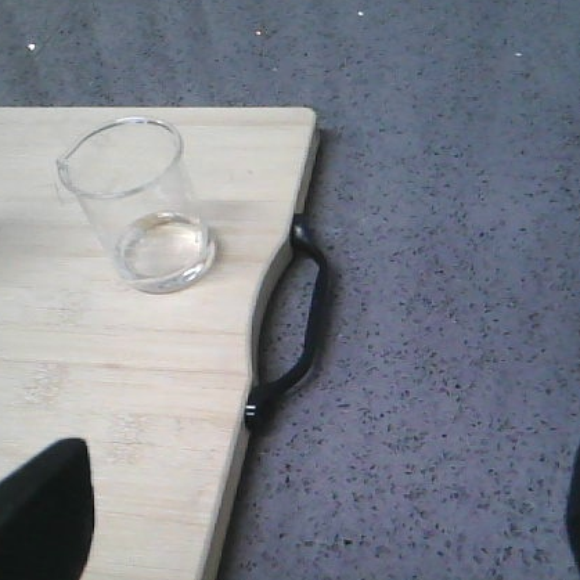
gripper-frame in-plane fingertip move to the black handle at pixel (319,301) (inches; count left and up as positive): (+0.3, -1.4)
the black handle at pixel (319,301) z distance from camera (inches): 11.7
